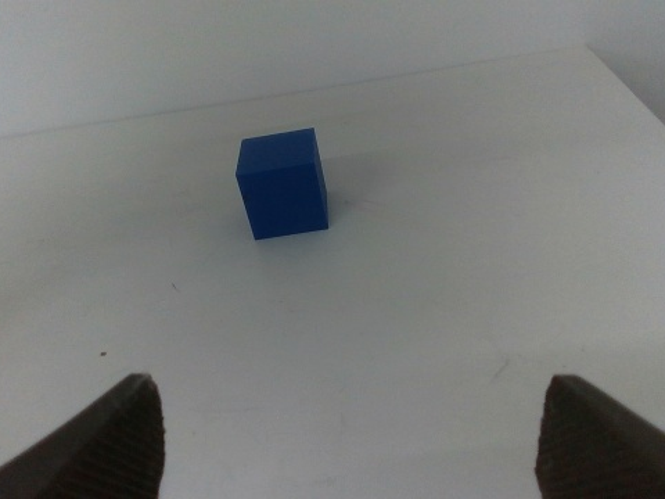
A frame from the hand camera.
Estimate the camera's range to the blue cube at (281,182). Roughly 15.7in.
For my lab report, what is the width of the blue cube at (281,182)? Around 2.1in, I'd say.
